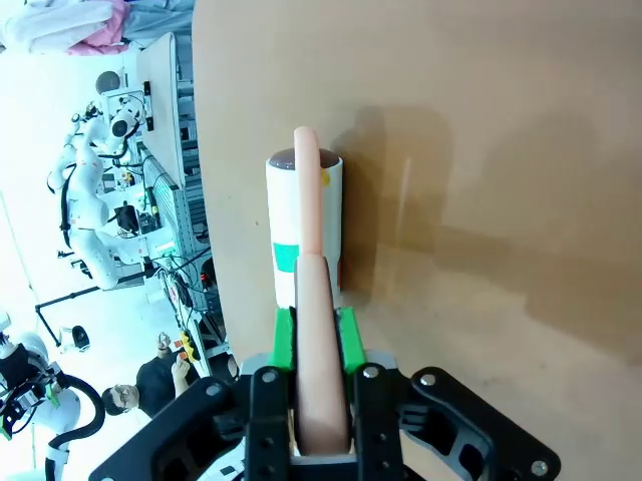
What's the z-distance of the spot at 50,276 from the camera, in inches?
approx. 145.4 in
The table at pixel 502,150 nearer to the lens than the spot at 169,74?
yes
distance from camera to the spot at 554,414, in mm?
approx. 124 mm
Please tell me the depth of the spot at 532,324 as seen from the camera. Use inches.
approx. 5.1 in
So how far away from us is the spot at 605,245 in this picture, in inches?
approx. 3.9 in
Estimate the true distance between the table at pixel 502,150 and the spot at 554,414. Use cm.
approx. 11.5 cm
